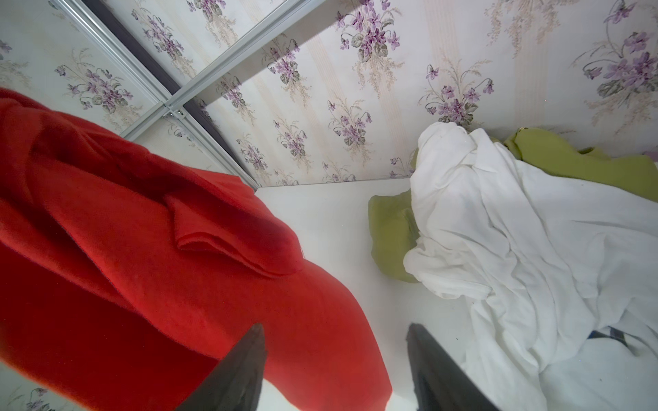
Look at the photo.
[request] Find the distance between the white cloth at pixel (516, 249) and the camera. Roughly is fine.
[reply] Maybe 28 cm.
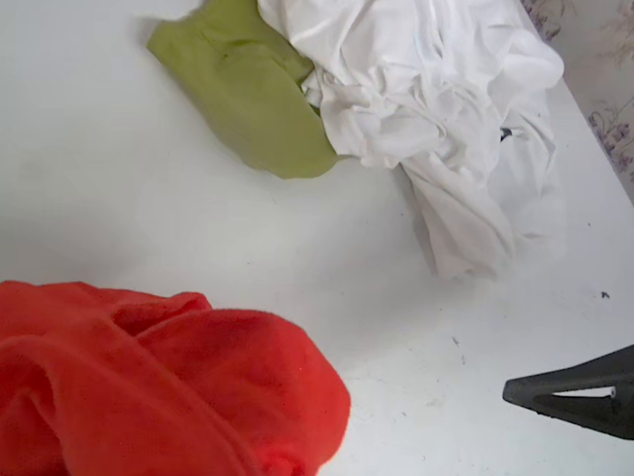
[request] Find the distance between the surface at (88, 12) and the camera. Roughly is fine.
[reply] Maybe 45 cm.
